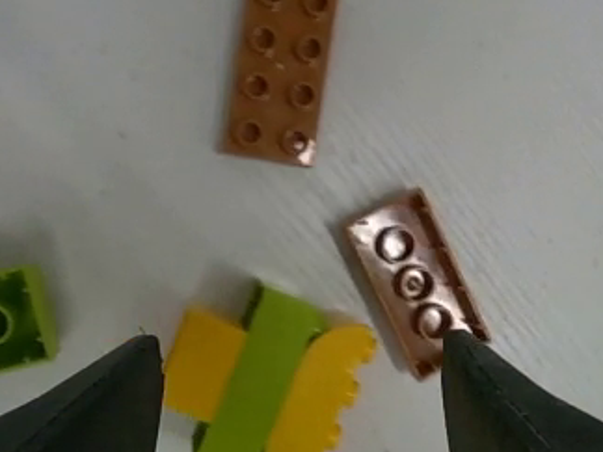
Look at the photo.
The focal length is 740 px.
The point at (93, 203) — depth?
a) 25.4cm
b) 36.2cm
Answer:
a) 25.4cm
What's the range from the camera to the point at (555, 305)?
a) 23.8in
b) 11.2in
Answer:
b) 11.2in
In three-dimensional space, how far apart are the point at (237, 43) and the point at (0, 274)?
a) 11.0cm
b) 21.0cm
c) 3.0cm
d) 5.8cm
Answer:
a) 11.0cm
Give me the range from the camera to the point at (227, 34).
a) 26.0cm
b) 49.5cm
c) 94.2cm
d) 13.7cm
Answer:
a) 26.0cm
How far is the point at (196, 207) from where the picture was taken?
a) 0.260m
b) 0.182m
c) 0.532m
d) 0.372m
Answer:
a) 0.260m
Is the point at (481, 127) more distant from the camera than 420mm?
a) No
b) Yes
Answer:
a) No
